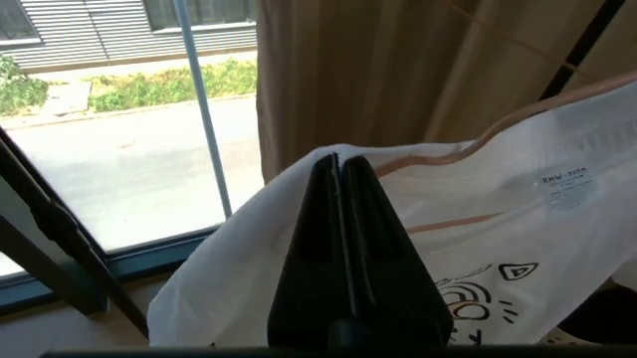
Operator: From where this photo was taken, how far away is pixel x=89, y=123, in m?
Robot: About 0.796 meters
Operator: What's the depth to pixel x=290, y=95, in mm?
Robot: About 617 millimeters
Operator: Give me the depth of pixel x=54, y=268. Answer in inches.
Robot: About 34.9 inches
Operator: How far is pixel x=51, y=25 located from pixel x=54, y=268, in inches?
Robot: About 25.3 inches
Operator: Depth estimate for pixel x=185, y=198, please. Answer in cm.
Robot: About 111.6 centimeters
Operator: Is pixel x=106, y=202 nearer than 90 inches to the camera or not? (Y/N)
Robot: Y
